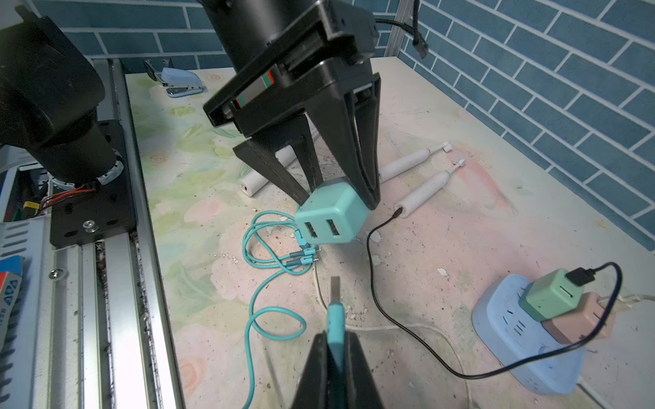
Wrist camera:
the teal charger cube @ column 331, row 220 depth ... 15.1 centimetres
nearer item, the green adapter @ column 553, row 293 vs point column 453, row 289 ... the green adapter @ column 553, row 293
larger camera distance point column 161, row 82 or point column 214, row 308 ... point column 161, row 82
point column 174, row 354 camera distance ... 21.4 centimetres
point column 452, row 373 depth ... 24.0 centimetres
point column 590, row 271 range from camera ... 22.4 centimetres
direct distance the teal charger cube @ column 331, row 220–the green adapter @ column 553, row 293 ... 25.0 centimetres
point column 463, row 378 depth from viewpoint ... 23.9 centimetres
